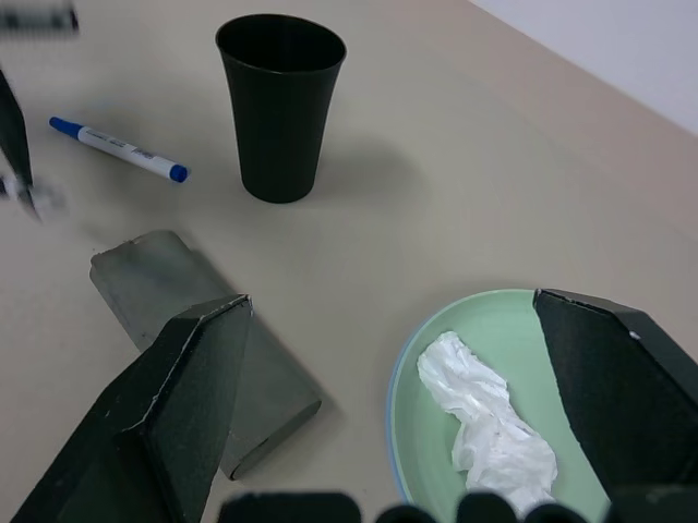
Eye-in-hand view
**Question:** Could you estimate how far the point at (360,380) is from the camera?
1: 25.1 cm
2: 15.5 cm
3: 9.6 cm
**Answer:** 1

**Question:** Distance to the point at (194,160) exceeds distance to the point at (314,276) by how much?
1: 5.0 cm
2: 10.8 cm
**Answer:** 1

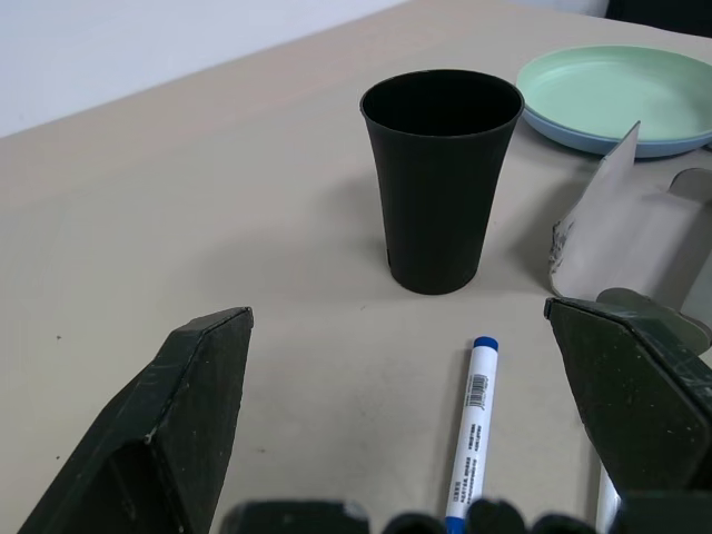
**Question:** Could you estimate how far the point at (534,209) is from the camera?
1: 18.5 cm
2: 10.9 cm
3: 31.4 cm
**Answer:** 3

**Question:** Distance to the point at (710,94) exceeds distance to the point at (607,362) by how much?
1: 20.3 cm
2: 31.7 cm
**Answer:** 2

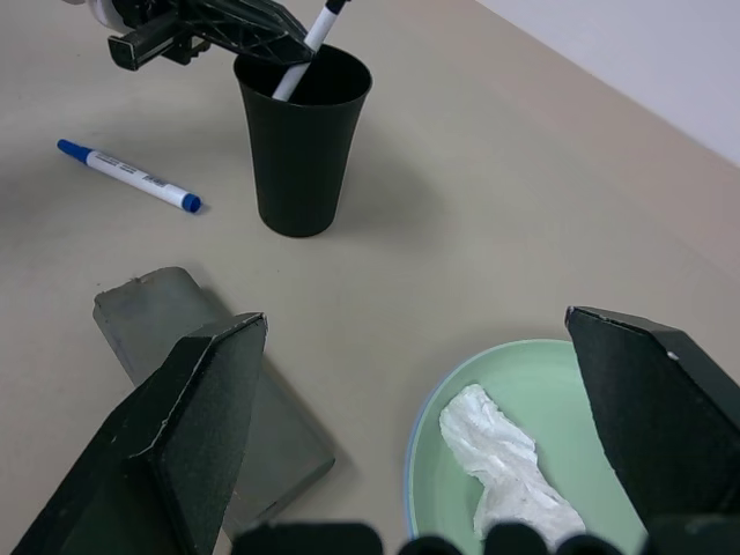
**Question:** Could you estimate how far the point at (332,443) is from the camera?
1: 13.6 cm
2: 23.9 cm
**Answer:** 2

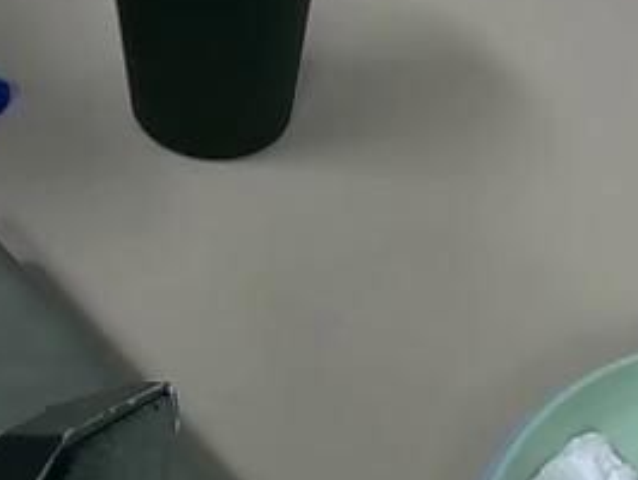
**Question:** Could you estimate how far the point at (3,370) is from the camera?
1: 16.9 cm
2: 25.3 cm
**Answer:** 2

